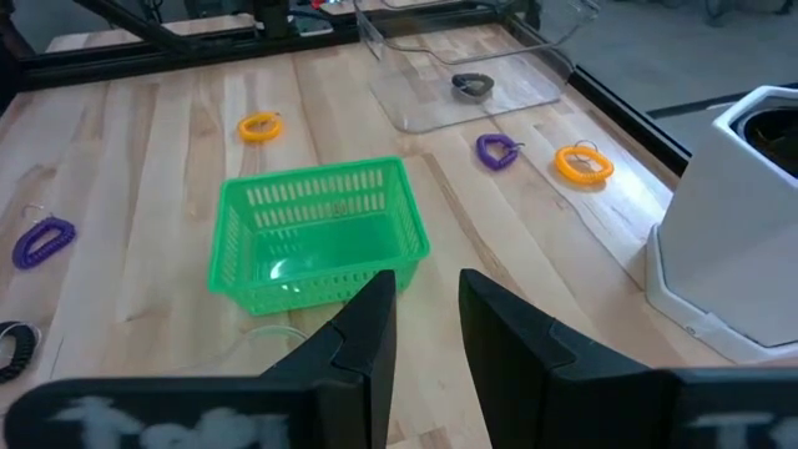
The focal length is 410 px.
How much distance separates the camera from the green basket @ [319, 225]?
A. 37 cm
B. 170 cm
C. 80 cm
A.

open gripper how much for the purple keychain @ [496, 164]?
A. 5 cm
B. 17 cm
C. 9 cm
A.

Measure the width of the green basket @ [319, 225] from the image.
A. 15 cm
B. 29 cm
A.

